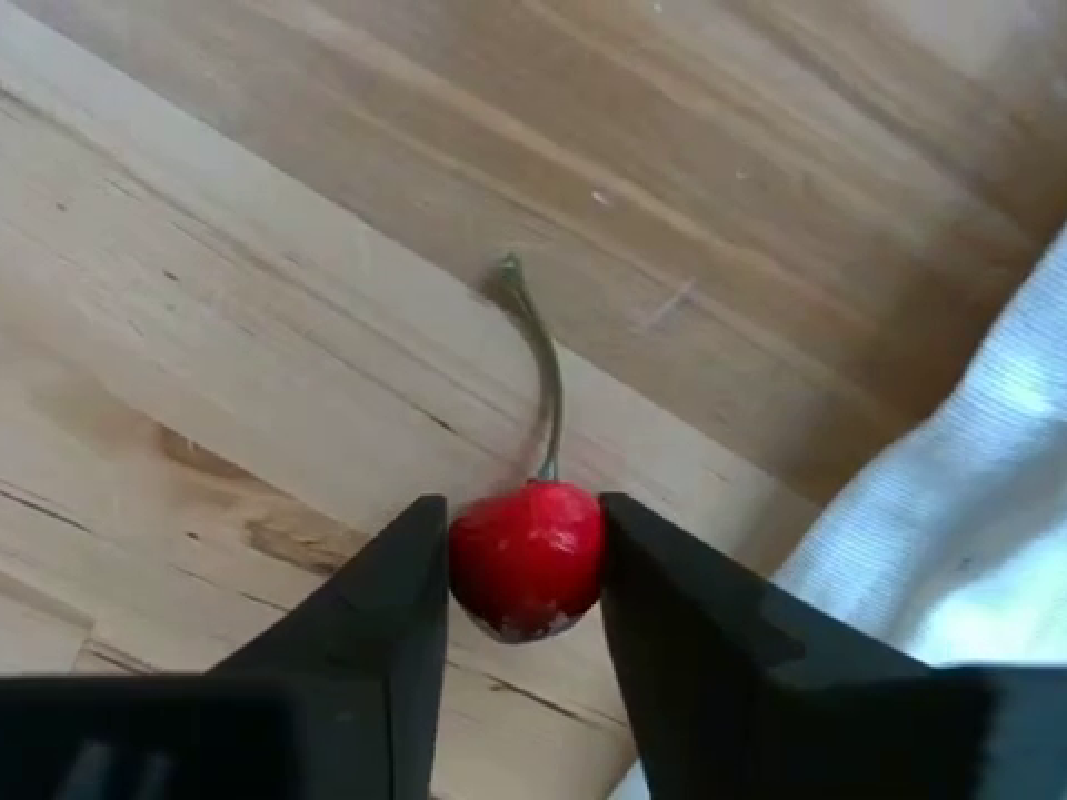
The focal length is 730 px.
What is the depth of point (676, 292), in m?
0.097
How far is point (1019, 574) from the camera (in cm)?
9.5
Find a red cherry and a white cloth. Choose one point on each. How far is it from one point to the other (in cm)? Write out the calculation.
Red cherry: pixel (525, 536), depth: about 9.3 cm
White cloth: pixel (979, 554), depth: about 9.8 cm
Difference in the image plane: about 6.3 cm
Depth difference = 9.8 - 9.3 = 0.5 cm
Straight-line distance = sqrt(difference in the image plane^2 + depth difference^2) = sqrt(6.3^2 + 0.5^2) = 6.3 cm
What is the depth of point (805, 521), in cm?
10.9
